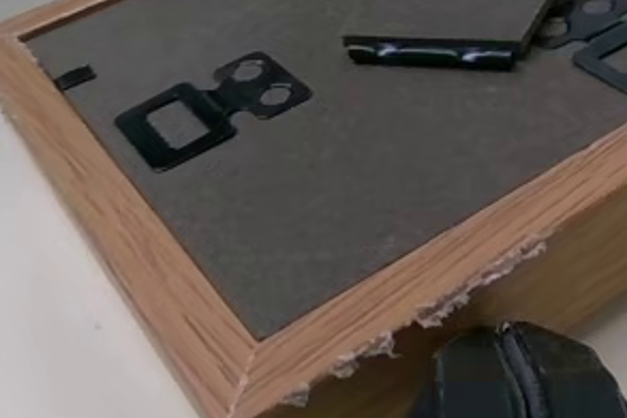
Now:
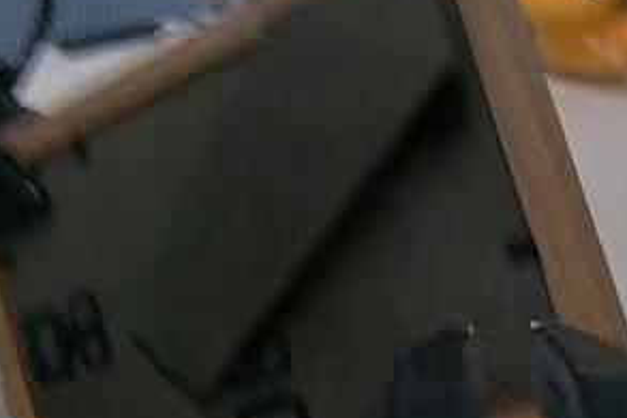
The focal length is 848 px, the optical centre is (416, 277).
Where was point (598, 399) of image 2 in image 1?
on the gripper
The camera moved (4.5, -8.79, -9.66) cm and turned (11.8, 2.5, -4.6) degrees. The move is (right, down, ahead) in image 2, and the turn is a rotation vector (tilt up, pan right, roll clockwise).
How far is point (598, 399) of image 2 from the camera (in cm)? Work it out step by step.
In image 1: it moves with the camera, so can't triangulate
Estimated depth ≈ 7.5 cm
